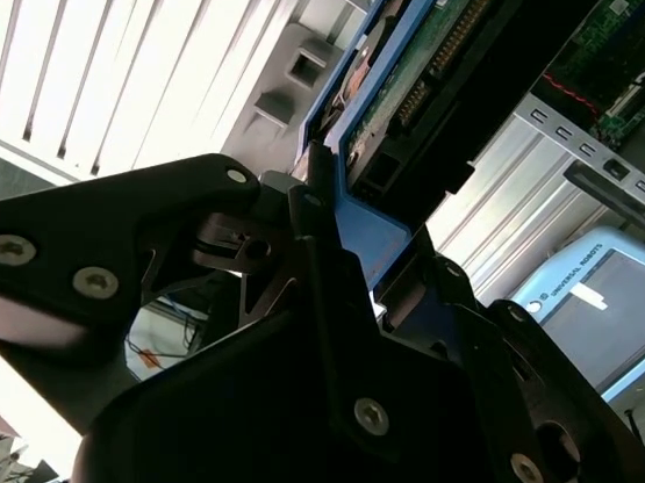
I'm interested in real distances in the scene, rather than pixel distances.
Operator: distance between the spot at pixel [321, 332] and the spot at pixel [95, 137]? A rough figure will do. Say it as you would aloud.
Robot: twenty inches
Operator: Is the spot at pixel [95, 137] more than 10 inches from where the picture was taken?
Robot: yes
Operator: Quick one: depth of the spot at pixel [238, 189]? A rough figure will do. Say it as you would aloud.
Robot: four inches
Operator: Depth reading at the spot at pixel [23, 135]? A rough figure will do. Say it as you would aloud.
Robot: twenty inches
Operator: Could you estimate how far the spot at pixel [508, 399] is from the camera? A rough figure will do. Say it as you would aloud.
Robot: three inches
